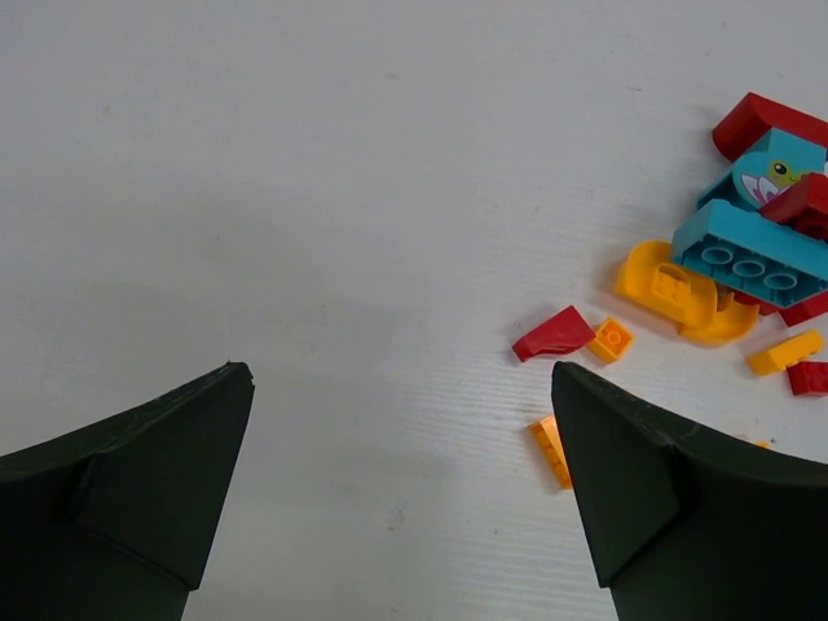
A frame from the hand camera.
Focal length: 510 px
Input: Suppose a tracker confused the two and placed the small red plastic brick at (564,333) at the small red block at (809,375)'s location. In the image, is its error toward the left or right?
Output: right
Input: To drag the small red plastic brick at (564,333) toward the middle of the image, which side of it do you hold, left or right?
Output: left
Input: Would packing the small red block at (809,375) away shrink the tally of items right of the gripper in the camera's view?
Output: yes
